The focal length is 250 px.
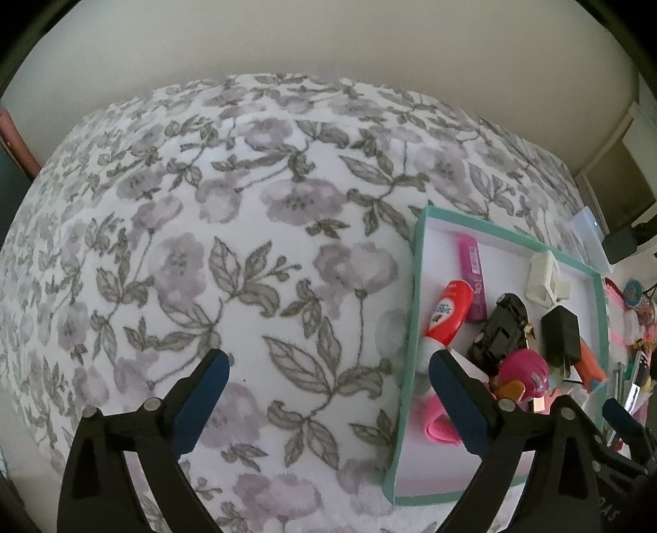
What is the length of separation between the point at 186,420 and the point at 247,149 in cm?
26.8

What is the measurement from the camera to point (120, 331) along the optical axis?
0.564 feet

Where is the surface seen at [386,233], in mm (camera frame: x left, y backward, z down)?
(-52, -215, -43)

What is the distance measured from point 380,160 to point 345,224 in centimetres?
9.6

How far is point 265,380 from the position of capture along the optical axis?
0.558ft

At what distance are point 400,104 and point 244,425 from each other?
430mm

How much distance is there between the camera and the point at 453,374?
0.283 feet

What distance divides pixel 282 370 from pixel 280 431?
0.046 m

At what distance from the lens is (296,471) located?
146mm

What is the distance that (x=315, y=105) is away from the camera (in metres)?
0.283

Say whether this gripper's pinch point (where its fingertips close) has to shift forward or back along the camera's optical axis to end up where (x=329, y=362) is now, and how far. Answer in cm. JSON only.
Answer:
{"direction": "forward", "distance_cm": 4.7}

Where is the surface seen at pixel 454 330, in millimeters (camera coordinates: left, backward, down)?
(-90, -162, 35)

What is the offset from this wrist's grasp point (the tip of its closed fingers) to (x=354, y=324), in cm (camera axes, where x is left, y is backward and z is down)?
(-2.1, -5.7, -0.2)

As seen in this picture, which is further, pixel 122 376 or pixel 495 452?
pixel 122 376

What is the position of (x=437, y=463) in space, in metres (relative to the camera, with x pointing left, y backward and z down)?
(-0.087, -0.147, 0.143)

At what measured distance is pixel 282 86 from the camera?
1.000 feet

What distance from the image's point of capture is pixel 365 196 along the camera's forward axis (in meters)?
0.228

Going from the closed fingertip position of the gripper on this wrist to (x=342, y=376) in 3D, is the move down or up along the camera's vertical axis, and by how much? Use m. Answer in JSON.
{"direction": "down", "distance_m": 0.034}

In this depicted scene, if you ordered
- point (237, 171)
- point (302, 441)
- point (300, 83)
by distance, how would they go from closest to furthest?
point (302, 441), point (237, 171), point (300, 83)

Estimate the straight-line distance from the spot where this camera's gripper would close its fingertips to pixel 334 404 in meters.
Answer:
0.065

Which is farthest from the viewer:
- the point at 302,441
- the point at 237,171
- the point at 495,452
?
the point at 237,171

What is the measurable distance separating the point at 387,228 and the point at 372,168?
7.5 cm

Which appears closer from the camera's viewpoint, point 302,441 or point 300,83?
point 302,441

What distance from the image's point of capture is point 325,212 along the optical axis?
220 mm

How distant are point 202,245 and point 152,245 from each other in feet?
0.196

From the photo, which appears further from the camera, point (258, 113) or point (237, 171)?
point (258, 113)

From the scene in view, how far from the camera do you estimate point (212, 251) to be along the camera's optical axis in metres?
0.204
